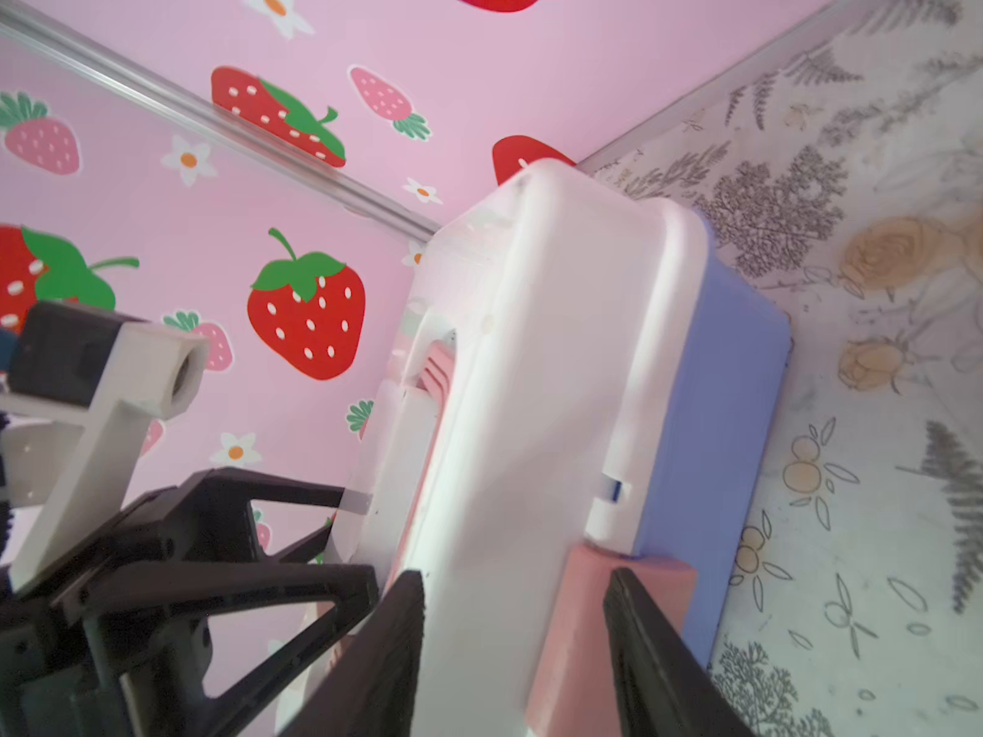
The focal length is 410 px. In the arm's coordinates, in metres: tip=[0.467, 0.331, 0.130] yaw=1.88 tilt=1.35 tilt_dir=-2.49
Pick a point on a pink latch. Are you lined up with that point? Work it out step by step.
Pink latch: at (591, 575)
Going straight down, the gripper lands at: (783, 637)
Gap right in the picture: about -0.004 m
Gap up in the picture: about 0.008 m
Picture right, in the arm's axes = (cos(yaw), sin(yaw)) = (cos(1.88), sin(1.88)) = (-0.304, 0.953)
Picture up, in the arm's axes = (-sin(yaw), cos(yaw)) = (-0.953, -0.304)
Move = gap right * picture right + gap up * picture up = -0.004 * (-0.304, 0.953) + 0.008 * (-0.953, -0.304) = (-0.006, -0.006) m
Target = tip + move = (0.467, 0.331) + (-0.006, -0.006) = (0.461, 0.325) m
Distance to move = sqrt((-0.006)^2 + (-0.006)^2) = 0.008 m
Lined up (within 0.02 m)? 0.008 < 0.02, so yes
